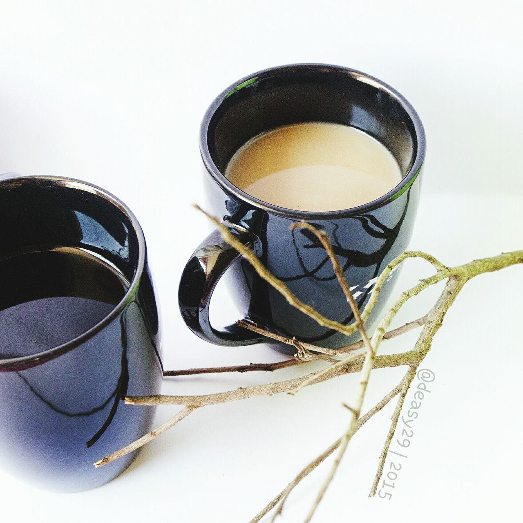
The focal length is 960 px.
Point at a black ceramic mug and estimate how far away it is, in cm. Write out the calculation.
Position in the image: (272, 222)
Edges: (253, 342), (347, 70)
Size in pixels = √((347 − 253)² + (342 − 70)²) = 288 px
Physical size ≈ 11.6 cm
Depth = focal length × physical size / size in pixels = 960 × 11.6 / 288 = 38.7 cm
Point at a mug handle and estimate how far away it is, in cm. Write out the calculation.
Position in the image: (206, 284)
Edges: (212, 231), (212, 342)
Size in pixels = 342 − 231 = 111 px
Physical size ≈ 4.2 cm
Depth = focal length × physical size / size in pixels = 960 × 4.2 / 111 = 36.3 cm
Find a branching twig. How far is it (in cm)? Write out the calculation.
Position in the image: (276, 386)
Edges: (127, 403), (420, 356)
Size in pixels = √((420 − 127)² + (403 − 356)²) = 297 px
Physical size ≈ 10.9 cm
Depth = focal length × physical size / size in pixels = 960 × 10.9 / 297 = 35.2 cm
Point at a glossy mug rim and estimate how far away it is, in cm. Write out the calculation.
Position in the image: (316, 214)
Edges: (200, 138), (425, 148)
Size in pixels = √((425 − 200)² + (148 − 138)²) = 225 px
Physical size ≈ 8.9 cm
Depth = focal length × physical size / size in pixels = 960 × 8.9 / 225 = 38.0 cm
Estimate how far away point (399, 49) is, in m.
0.467
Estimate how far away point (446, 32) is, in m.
0.457
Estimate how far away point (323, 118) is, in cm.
45.4
